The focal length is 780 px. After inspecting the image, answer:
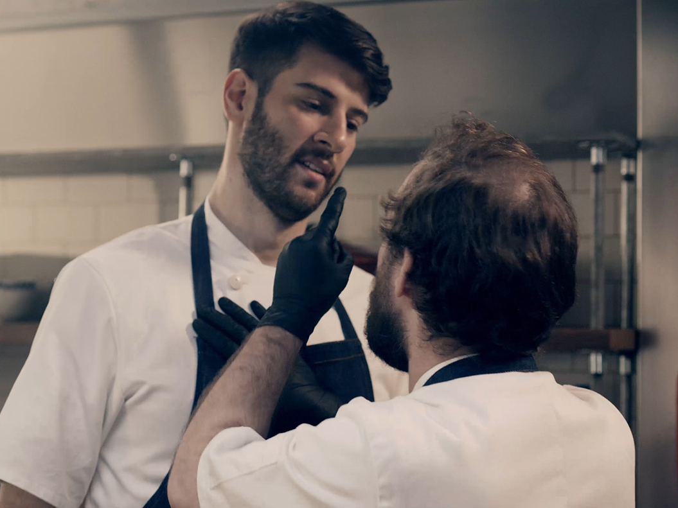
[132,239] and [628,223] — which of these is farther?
[628,223]

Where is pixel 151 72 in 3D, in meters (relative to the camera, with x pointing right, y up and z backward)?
(-0.63, 0.61, -2.58)

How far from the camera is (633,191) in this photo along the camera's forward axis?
7.55 feet

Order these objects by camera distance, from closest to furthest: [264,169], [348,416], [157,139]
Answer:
1. [348,416]
2. [264,169]
3. [157,139]

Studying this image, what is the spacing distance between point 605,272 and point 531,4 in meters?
0.82

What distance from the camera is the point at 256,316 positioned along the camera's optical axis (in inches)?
51.5

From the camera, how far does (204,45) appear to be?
2548 mm

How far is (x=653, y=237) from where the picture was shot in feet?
7.31

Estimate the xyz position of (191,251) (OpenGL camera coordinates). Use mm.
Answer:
(-263, 5, -1372)

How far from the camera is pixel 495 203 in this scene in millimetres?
936

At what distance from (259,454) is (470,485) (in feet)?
0.78

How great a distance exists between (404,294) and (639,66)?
5.21ft

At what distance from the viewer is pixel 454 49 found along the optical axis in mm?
2401

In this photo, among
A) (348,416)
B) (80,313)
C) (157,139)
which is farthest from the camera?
(157,139)

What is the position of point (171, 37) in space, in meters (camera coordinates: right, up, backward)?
(-0.56, 0.72, -2.57)

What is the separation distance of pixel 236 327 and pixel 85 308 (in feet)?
0.80

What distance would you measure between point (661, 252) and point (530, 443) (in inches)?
58.0

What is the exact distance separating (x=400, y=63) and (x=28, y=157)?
1173mm

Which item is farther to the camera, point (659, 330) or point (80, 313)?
point (659, 330)

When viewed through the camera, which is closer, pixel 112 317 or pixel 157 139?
pixel 112 317

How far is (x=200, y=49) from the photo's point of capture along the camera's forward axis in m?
2.55

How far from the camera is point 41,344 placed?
3.84 ft

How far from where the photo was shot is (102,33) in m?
2.62
